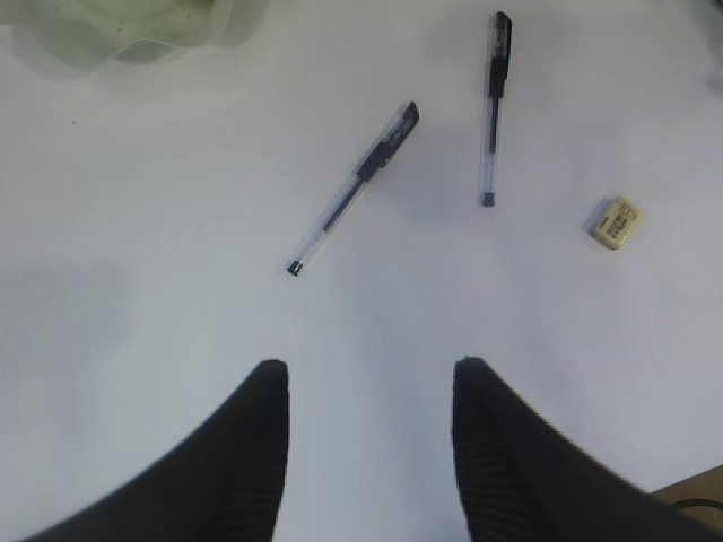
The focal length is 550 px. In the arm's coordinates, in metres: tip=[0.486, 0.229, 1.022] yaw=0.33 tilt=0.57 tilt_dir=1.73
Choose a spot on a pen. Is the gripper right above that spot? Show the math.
Pen: at (404, 119)
Where the gripper would land: (327, 372)
Offset right in the image ≈ 0.052 m
Offset up in the image ≈ 0.178 m
Image right, in the arm's axes = (cos(yaw), sin(yaw)) = (cos(0.33), sin(0.33)) = (0.946, 0.324)
Image up, in the arm's axes = (-sin(yaw), cos(yaw)) = (-0.324, 0.946)
Move = offset right × image right + offset up × image up = 0.052 × (0.946, 0.324) + 0.178 × (-0.324, 0.946) = (-0.008, 0.185) m
Goal = tip + move = (0.486, 0.229) + (-0.008, 0.185) = (0.478, 0.414) m
Length of the move = √((-0.008)² + 0.185²) = 0.185 m
Lined up (within 0.02 m)? 0.185 ≥ 0.02, so no
